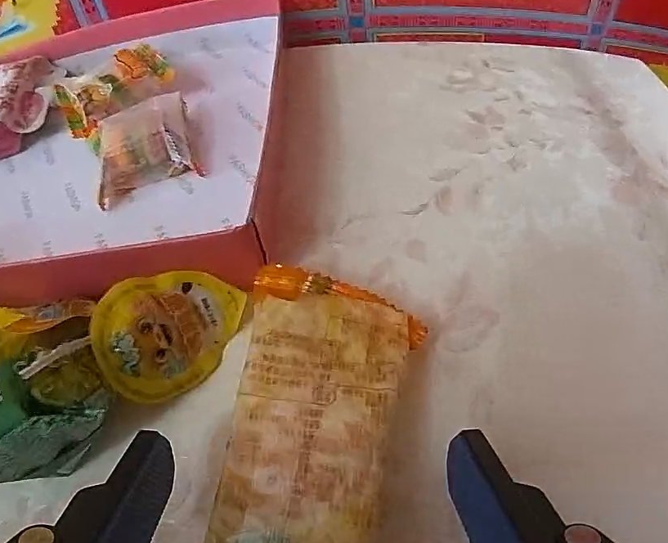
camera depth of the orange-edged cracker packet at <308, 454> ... 11.1 cm
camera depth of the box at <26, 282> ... 14.6 cm
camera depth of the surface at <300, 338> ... 12.6 cm
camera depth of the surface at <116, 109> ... 21.2 cm
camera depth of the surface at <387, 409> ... 12.3 cm
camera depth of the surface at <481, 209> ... 17.6 cm
